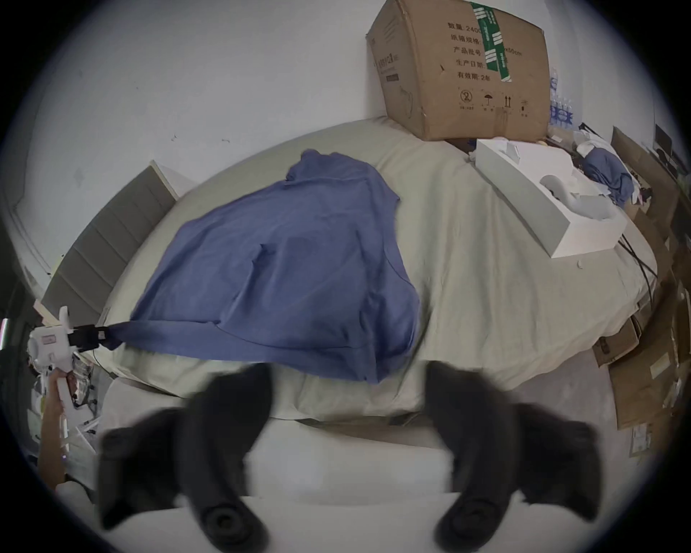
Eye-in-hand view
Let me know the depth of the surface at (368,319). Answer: 19.9cm.
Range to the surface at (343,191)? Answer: 36.5cm.
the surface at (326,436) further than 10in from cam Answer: No.
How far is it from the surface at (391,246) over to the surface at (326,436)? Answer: 22.2cm.
